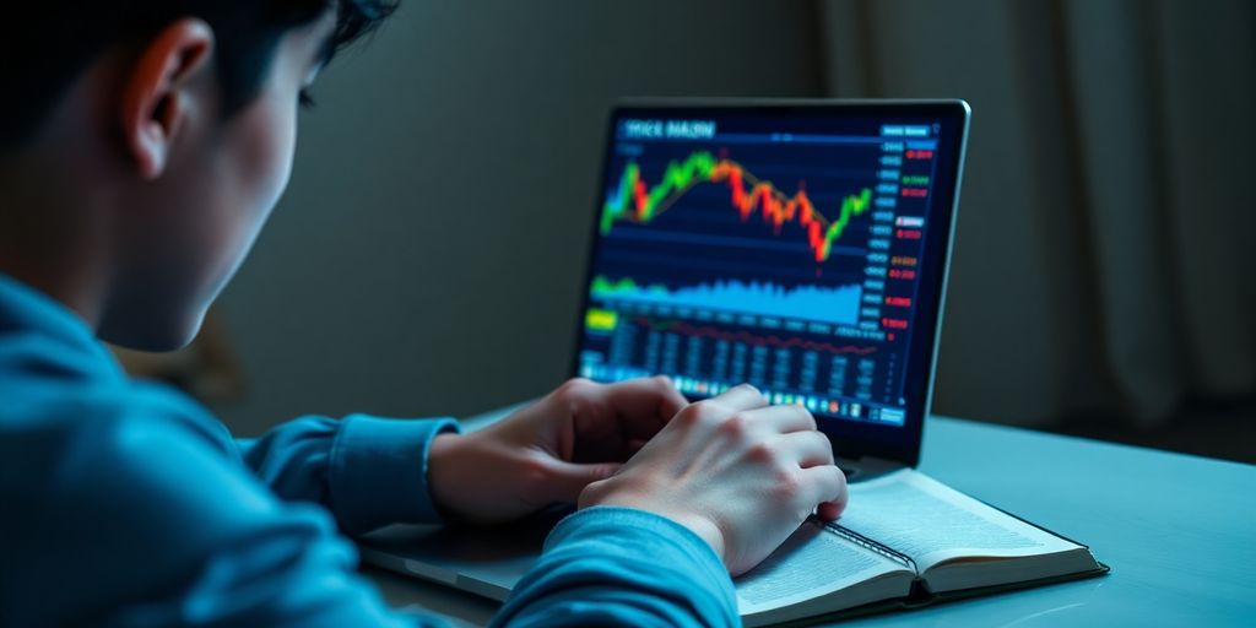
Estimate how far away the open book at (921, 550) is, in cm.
73.9
